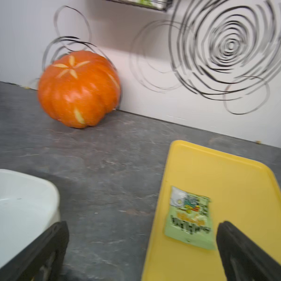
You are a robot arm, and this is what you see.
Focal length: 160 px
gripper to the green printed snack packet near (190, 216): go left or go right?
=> right
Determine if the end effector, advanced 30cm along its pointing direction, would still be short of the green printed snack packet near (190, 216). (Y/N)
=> N
